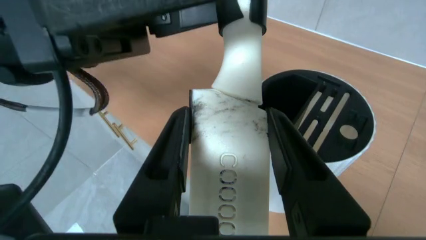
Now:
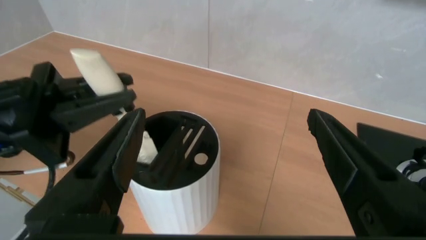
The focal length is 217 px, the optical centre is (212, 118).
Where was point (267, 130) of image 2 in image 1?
[390, 113]
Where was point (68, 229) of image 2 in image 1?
on the gripper
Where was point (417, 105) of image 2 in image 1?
out of view
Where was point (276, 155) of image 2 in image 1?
[400, 145]
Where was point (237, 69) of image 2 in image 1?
[354, 34]
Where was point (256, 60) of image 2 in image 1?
[388, 24]
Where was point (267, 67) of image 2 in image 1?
[401, 34]
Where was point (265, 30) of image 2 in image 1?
out of view
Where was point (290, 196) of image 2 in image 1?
[419, 200]
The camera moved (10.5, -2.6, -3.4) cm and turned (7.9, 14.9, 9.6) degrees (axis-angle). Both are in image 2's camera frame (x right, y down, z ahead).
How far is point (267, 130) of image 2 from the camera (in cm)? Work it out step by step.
Match in image 1: (390, 113)
Lens distortion: small
Without the rotation = (390, 113) rotated by (-7.9, -14.9, -9.6) degrees = (310, 121)
Shift in x = 310 − 267 = 43 px
Pixels from centre = 310 − 212 = 98 px
Depth = (focal length × move right − pixels from centre × move ahead) / shift = (217 × 10.5 − 98 × (-3.4)) / 43 = (2278.5 − (-333.2)) / 43 = 2611.7 / 43 = 60.7 cm
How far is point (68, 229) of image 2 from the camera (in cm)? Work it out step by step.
Match in image 1: it moves with the camera, so can't triangulate
Depth ≈ 5.5 cm
